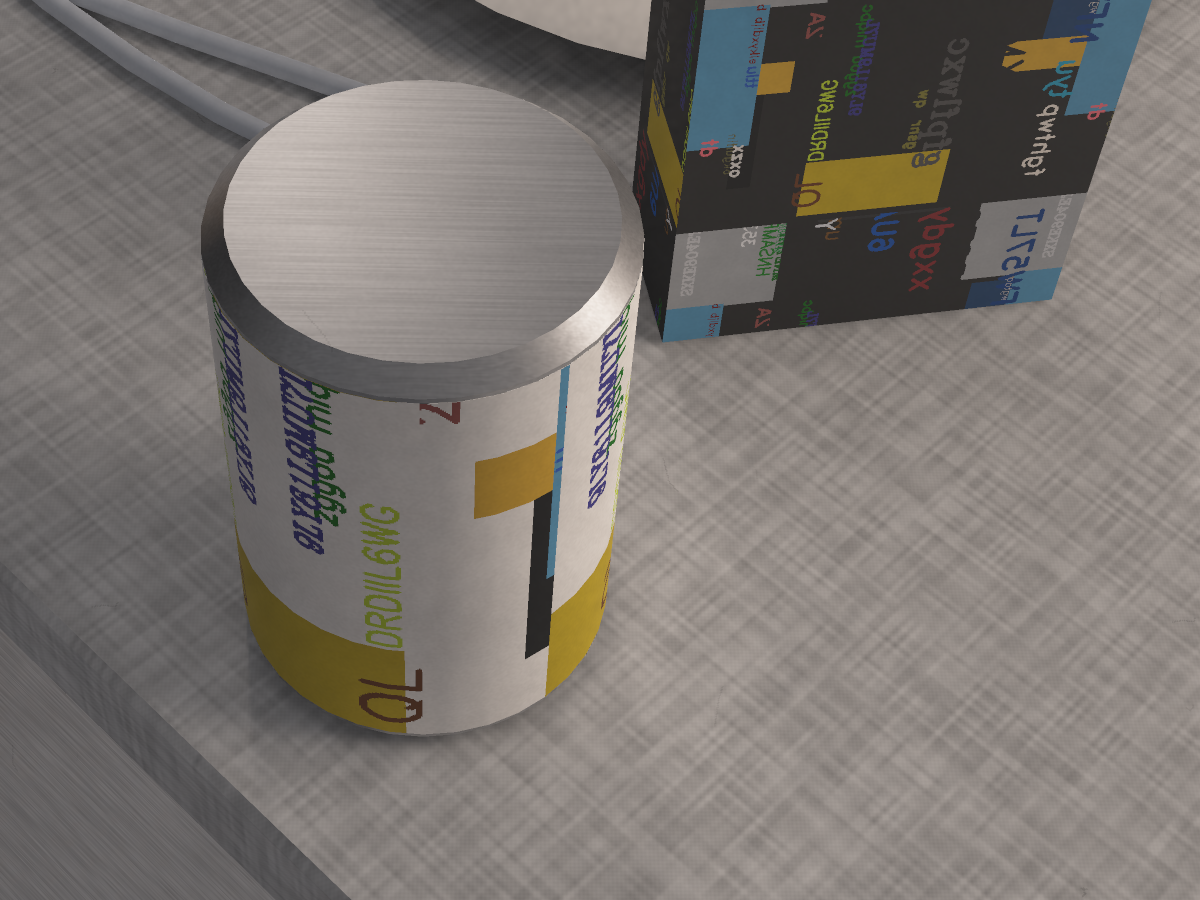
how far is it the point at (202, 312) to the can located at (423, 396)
6.5 inches
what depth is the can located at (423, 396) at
12.9 inches
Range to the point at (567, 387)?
13.4 inches
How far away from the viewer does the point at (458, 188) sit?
13.9 inches
